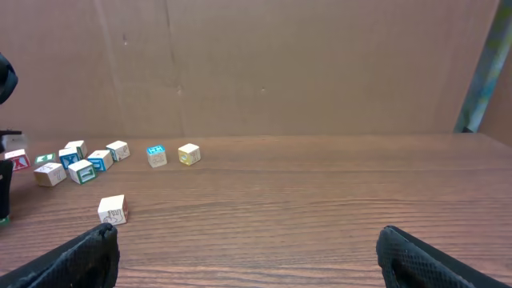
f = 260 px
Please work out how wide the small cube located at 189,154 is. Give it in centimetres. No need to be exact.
4
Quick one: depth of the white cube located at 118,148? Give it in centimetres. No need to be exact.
52
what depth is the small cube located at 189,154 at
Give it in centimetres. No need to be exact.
50
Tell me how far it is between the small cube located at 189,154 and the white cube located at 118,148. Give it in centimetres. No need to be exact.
15
